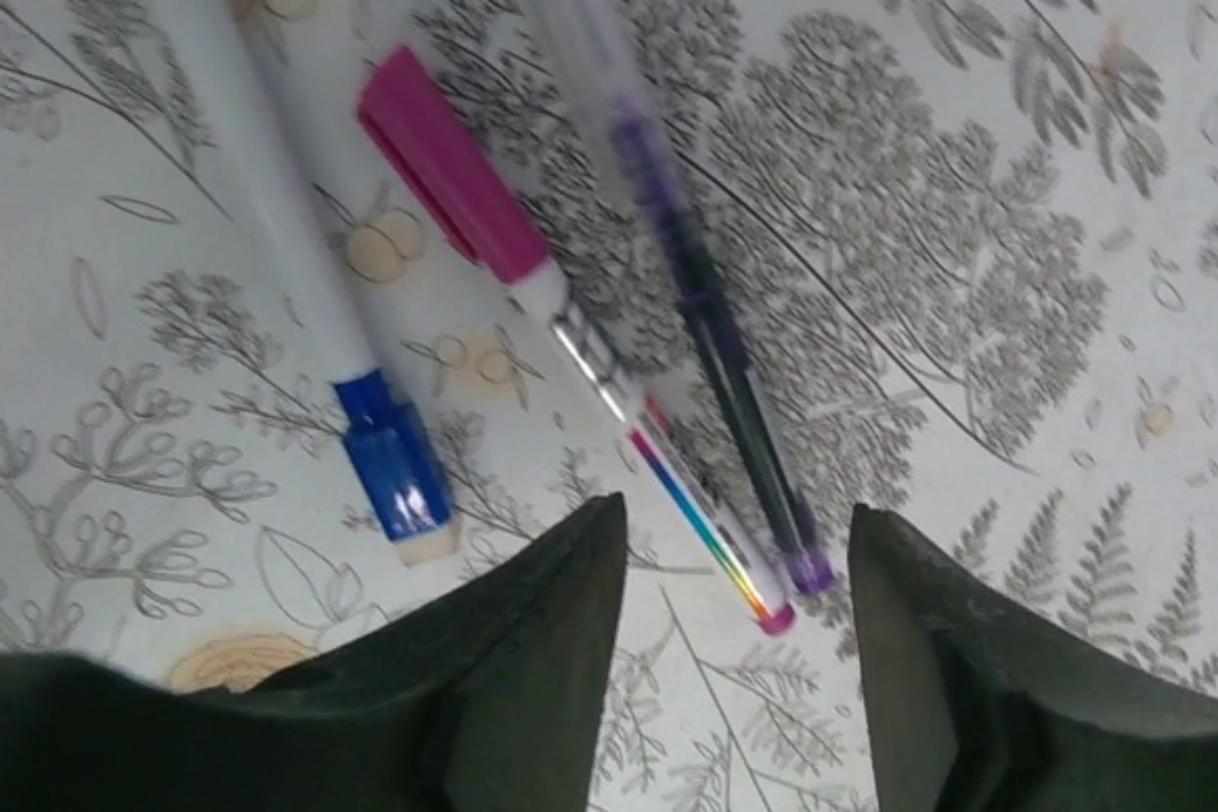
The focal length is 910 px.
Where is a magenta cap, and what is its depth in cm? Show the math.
Pixel: (407, 118)
Endpoints: (376, 73), (523, 277)
Span in the image = √((523 - 376)² + (277 - 73)²) = 251 px
Real span ≈ 4.0 cm
Depth = focal length × real span / span in the image = 910 × 4.0 / 251 = 14.5 cm
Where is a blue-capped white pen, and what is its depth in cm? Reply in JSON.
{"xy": [395, 464], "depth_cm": 16.7}
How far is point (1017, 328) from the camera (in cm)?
20.2
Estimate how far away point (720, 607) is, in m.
0.21
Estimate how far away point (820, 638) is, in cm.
22.2
